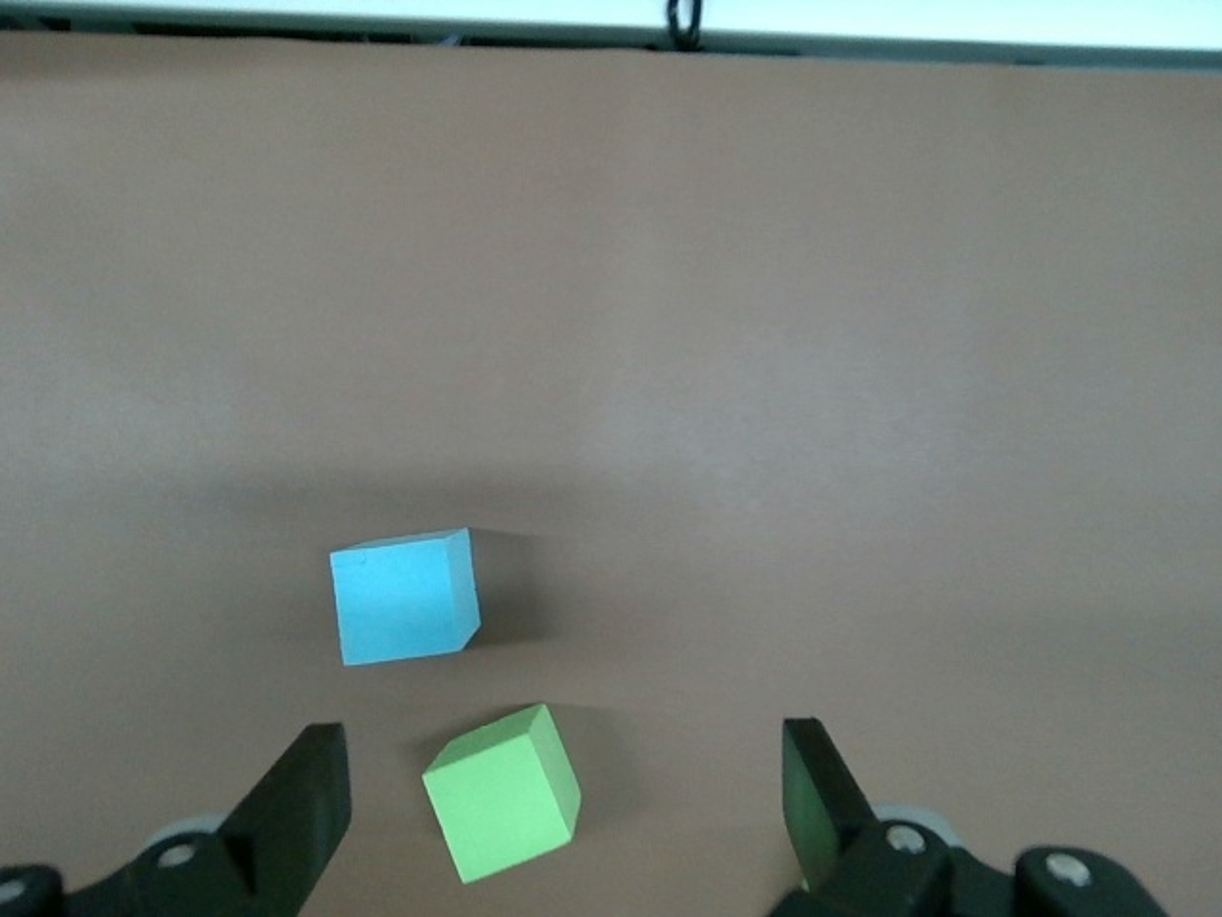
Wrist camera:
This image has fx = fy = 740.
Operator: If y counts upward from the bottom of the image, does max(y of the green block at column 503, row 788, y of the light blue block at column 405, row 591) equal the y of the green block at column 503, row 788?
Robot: no
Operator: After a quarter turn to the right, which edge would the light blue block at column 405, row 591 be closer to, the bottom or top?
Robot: top
